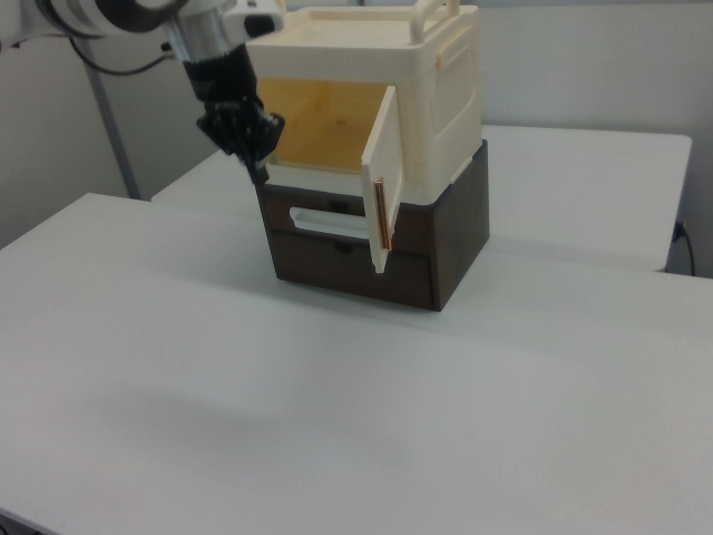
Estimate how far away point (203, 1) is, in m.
0.710
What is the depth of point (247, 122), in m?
0.808
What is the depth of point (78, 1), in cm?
63.6
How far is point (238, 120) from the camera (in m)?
0.804
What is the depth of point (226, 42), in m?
0.739
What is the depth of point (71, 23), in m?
0.672
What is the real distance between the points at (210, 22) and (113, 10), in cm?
11.8
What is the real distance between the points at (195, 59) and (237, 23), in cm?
6.5
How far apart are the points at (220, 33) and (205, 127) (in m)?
0.151
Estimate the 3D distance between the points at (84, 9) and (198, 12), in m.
0.120
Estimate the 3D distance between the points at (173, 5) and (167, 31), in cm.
7.5
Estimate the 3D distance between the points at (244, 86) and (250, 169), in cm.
12.0
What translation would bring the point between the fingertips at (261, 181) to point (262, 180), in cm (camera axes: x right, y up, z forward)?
0.3, 0.0, -1.4
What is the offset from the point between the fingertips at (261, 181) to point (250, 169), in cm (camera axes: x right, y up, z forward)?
-1.1, 1.2, -1.9
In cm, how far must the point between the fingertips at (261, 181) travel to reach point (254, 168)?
2.8
